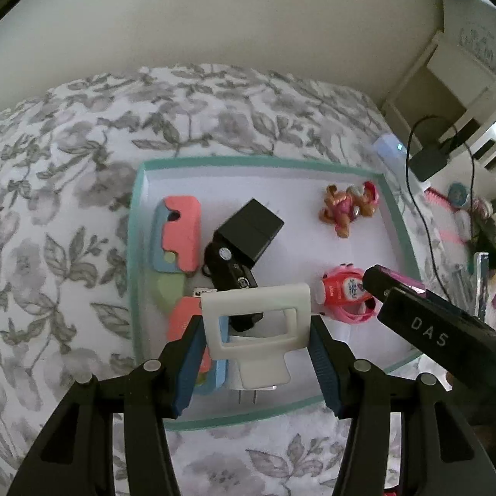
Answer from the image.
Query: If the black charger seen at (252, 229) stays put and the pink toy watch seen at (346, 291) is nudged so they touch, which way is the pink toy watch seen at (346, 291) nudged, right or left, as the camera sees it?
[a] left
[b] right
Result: a
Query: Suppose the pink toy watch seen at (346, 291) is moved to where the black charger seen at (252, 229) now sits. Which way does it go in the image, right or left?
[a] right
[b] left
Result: b
